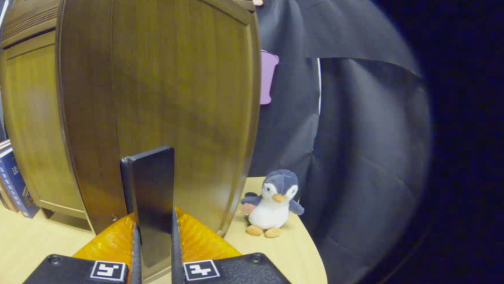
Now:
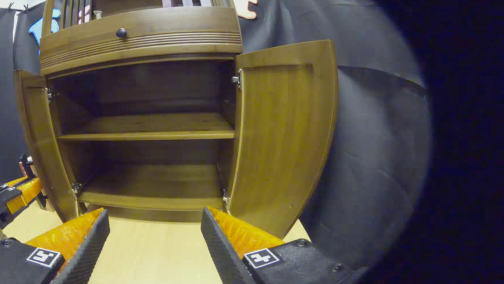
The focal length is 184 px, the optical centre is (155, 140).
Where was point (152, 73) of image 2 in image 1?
hidden
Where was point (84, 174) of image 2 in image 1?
hidden
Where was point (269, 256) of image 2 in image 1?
on the gripper
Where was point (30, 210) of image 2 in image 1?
out of view
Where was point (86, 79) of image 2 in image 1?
hidden
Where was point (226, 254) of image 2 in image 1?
on the gripper
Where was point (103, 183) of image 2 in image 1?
hidden
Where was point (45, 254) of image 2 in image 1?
on the gripper
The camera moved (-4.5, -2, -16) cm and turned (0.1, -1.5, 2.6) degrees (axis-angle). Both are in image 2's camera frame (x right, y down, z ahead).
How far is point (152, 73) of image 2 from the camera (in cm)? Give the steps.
Match in image 1: hidden, so can't triangulate
Estimated depth ≈ 76.3 cm
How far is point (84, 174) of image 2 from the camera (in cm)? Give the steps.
Match in image 1: hidden, so can't triangulate
Estimated depth ≈ 71.3 cm
